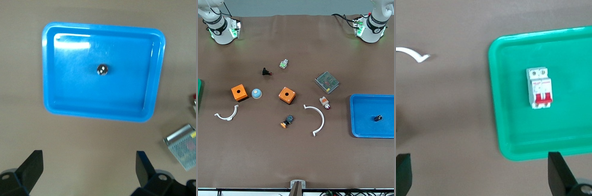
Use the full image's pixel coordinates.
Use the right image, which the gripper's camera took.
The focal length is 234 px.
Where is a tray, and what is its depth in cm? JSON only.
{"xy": [505, 107], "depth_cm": 49.4}
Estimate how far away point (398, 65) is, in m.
0.483
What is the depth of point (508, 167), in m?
0.521
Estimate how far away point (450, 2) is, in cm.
46.4
